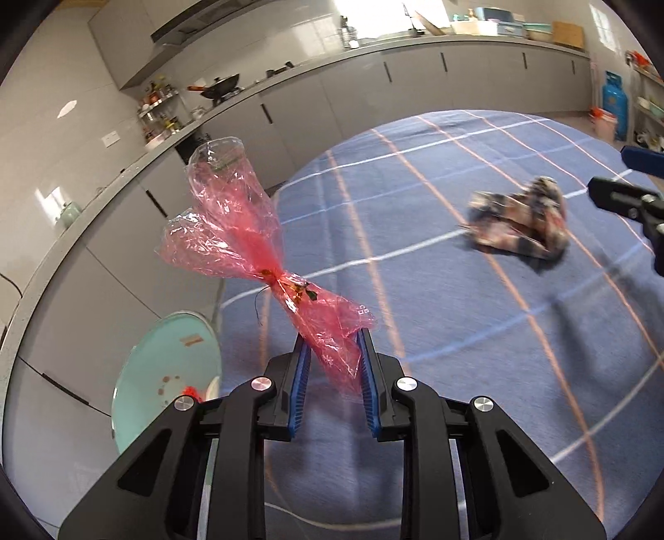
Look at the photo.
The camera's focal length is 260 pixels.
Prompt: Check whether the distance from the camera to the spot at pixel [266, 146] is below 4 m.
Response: Yes

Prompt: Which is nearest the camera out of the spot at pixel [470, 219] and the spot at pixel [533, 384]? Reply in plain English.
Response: Of the spot at pixel [470, 219] and the spot at pixel [533, 384], the lower depth value goes to the spot at pixel [533, 384].

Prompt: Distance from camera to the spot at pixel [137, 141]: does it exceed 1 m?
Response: Yes

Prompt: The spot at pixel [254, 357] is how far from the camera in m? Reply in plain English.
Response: The spot at pixel [254, 357] sits 0.17 m from the camera.

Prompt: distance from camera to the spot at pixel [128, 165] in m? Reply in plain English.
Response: The spot at pixel [128, 165] has a depth from the camera of 1.24 m.

